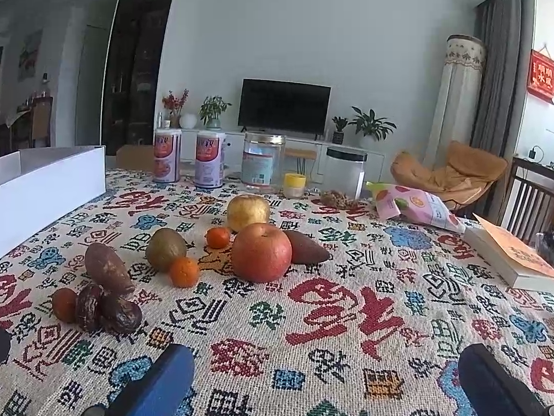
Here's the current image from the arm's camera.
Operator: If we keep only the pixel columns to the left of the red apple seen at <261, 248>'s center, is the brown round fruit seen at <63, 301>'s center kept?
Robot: yes
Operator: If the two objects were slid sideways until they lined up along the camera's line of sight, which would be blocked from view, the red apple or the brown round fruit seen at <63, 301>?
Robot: the red apple
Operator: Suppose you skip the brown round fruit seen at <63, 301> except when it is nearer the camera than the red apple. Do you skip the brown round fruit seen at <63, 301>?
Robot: no
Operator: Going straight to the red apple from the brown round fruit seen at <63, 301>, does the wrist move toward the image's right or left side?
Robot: right
